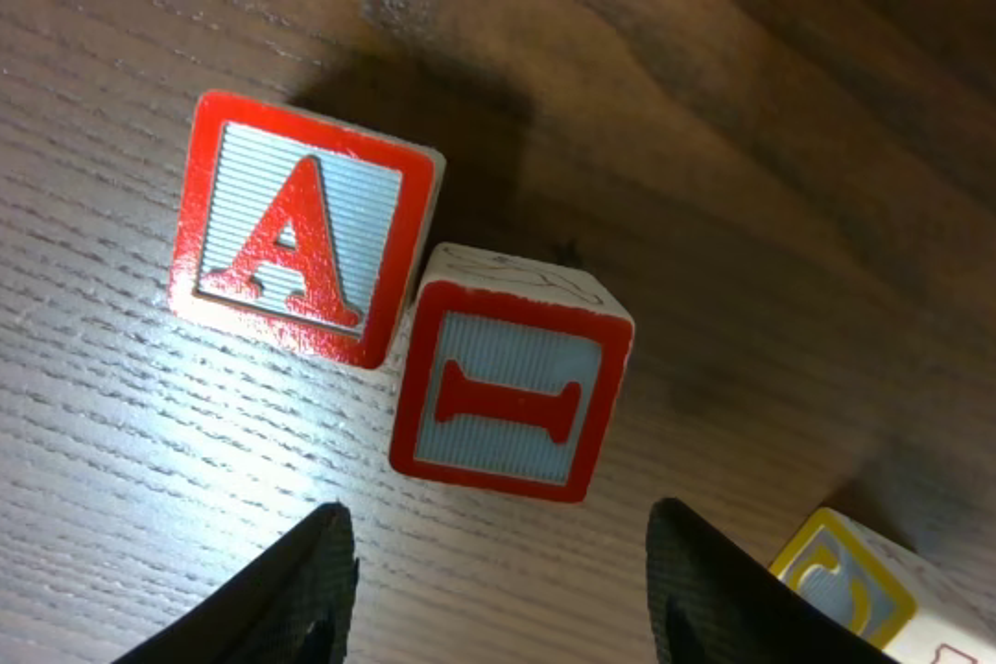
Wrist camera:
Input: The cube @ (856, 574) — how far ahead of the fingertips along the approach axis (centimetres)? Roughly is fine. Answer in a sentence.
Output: In the pointing direction, the distance still to close between the jaws and the cube @ (856, 574) is 1 centimetre.
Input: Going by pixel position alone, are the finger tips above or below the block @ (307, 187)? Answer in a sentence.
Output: In the picture, the finger tips are below the block @ (307, 187).
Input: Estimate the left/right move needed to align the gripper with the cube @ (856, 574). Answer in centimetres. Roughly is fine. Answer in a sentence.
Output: Taken left-right from the claw, the cube @ (856, 574) is located 7 centimetres to the right.
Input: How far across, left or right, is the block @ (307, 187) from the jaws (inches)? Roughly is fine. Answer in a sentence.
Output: Measured sideways from the fingers, the position of the block @ (307, 187) is 1 inch to the left.
